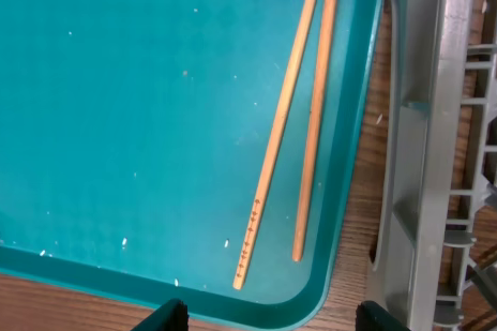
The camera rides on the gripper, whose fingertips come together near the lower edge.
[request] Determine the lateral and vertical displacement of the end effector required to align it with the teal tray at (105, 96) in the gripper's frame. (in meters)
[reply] 0.118 left and 0.030 up
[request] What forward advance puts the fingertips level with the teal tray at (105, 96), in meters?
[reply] 0.178
